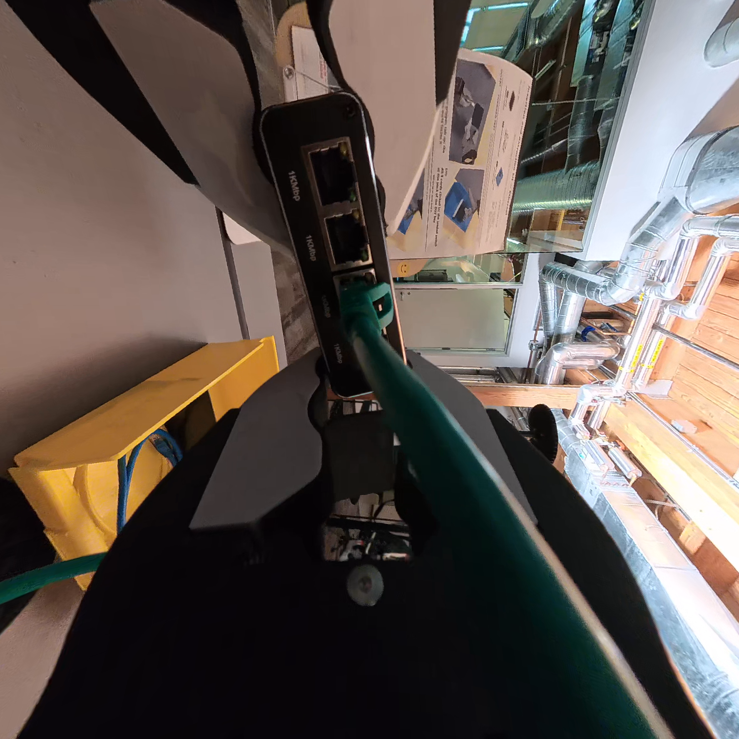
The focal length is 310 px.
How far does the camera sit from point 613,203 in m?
2.322

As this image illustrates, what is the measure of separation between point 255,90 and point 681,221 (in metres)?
3.109

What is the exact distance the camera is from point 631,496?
8.012ft

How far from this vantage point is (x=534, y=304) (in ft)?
13.004

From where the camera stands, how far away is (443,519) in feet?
0.159

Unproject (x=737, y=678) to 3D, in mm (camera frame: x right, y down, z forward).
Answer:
(1766, 1482, 1487)

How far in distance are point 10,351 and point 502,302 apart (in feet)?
15.443

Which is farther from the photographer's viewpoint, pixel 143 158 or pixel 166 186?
pixel 166 186

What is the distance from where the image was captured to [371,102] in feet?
0.291

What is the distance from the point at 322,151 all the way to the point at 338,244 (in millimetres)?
23

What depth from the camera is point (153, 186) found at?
368 mm

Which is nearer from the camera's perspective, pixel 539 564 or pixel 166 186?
pixel 539 564

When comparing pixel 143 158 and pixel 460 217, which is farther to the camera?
pixel 460 217

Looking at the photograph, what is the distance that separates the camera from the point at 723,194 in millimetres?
1857

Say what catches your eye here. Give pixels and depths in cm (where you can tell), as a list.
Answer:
- printed sheet [472, 160]: 51.4 cm
- green ethernet cord [420, 420]
- yellow bin [100, 420]: 28.1 cm

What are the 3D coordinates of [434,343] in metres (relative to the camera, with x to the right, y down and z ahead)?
(0.953, -0.380, 4.529)

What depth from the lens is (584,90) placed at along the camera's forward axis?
3273 mm

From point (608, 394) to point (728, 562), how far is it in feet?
4.382
